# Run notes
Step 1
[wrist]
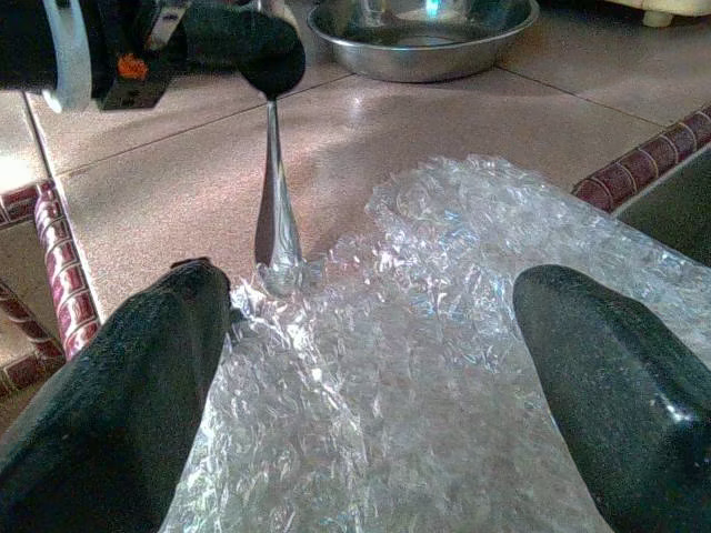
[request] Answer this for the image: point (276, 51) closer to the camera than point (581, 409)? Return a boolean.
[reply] False
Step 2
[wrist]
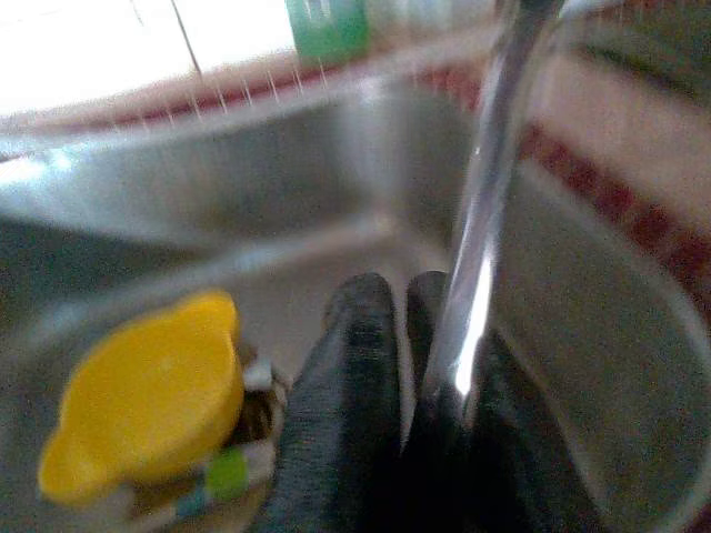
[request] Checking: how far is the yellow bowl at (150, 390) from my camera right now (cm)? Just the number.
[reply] 25.6
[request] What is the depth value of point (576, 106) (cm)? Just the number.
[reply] 23.9
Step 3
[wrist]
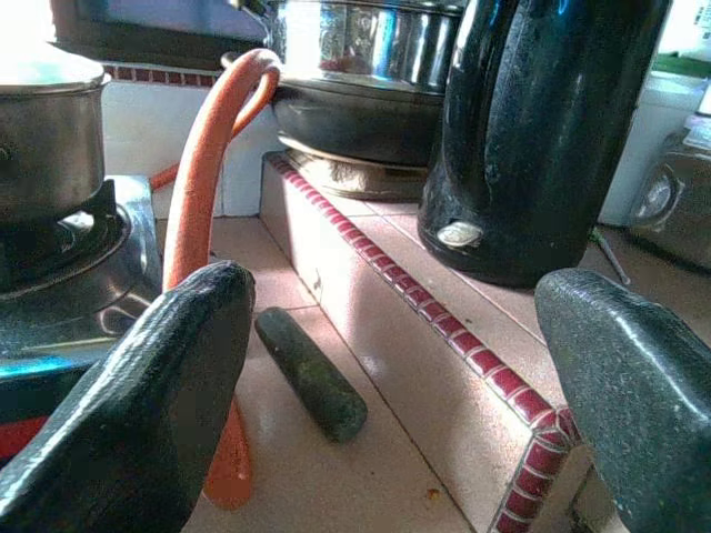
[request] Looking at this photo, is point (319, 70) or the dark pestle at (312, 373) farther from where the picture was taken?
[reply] point (319, 70)
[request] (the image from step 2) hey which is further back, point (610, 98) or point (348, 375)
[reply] point (610, 98)
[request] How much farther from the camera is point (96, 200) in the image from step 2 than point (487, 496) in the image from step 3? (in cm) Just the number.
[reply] 5.1
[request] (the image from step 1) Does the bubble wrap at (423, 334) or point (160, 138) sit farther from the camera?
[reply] point (160, 138)
